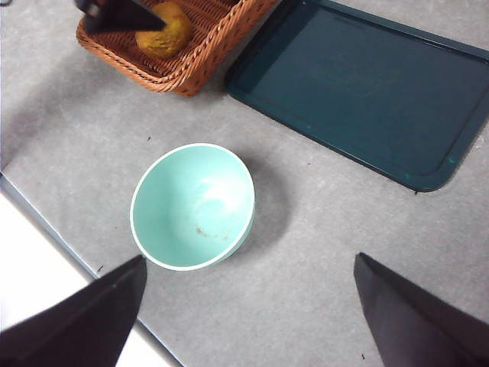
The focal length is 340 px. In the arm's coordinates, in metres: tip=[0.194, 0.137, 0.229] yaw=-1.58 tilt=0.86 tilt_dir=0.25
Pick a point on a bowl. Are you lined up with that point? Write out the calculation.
Bowl: at (192, 204)
Where the gripper would land if it went straight down: (317, 314)
Gap right in the picture ≈ -0.120 m
Gap up in the picture ≈ 0.110 m
Picture right, in the arm's axes = (cos(yaw), sin(yaw)) = (cos(-1.58), sin(-1.58)) = (-0.009, -1.000)
Picture up, in the arm's axes = (-sin(yaw), cos(yaw)) = (1.000, -0.009)
Move = gap right × picture right + gap up × picture up = -0.120 × (-0.009, -1.000) + 0.110 × (1.000, -0.009) = (0.111, 0.119) m
Target = tip + move = (0.194, 0.137) + (0.111, 0.119) = (0.305, 0.256) m
Distance to move = √(0.111² + 0.119²) = 0.163 m
Lined up (within 0.02 m)? 0.163 ≥ 0.02, so no
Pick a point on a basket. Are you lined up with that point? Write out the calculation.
Basket: at (221, 23)
Where the gripper would land if it went straight down: (317, 314)
Gap right in the picture ≈ -0.070 m
Gap up in the picture ≈ 0.289 m
Picture right, in the arm's axes = (cos(yaw), sin(yaw)) = (cos(-1.58), sin(-1.58)) = (-0.009, -1.000)
Picture up, in the arm's axes = (-sin(yaw), cos(yaw)) = (1.000, -0.009)
Move = gap right × picture right + gap up × picture up = -0.070 × (-0.009, -1.000) + 0.289 × (1.000, -0.009) = (0.290, 0.067) m
Target = tip + move = (0.194, 0.137) + (0.290, 0.067) = (0.484, 0.204) m
Distance to move = √(0.290² + 0.067²) = 0.298 m
Lined up (within 0.02 m)? 0.298 ≥ 0.02, so no
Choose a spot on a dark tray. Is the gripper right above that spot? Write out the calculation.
Dark tray: at (390, 93)
Where the gripper would land if it went straight down: (317, 314)
Gap right in the picture ≈ 0.093 m
Gap up in the picture ≈ 0.213 m
Picture right, in the arm's axes = (cos(yaw), sin(yaw)) = (cos(-1.58), sin(-1.58)) = (-0.009, -1.000)
Picture up, in the arm's axes = (-sin(yaw), cos(yaw)) = (1.000, -0.009)
Move = gap right × picture right + gap up × picture up = 0.093 × (-0.009, -1.000) + 0.213 × (1.000, -0.009) = (0.212, -0.095) m
Target = tip + move = (0.194, 0.137) + (0.212, -0.095) = (0.406, 0.042) m
Distance to move = √(0.212² + (-0.095)²) = 0.232 m
Lined up (within 0.02 m)? 0.232 ≥ 0.02, so no
